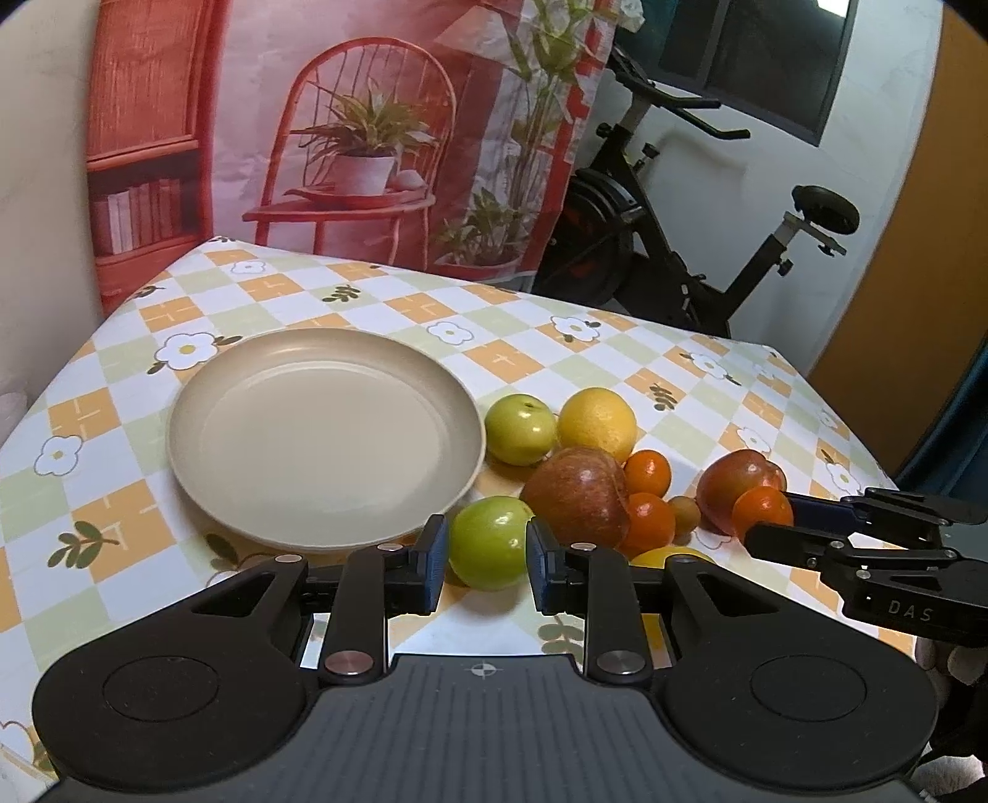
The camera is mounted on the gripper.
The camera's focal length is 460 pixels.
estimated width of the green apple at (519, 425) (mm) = 44
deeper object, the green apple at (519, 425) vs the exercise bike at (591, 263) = exercise bike
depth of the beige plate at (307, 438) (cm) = 27.4
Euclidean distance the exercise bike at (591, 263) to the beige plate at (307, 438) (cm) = 133.4
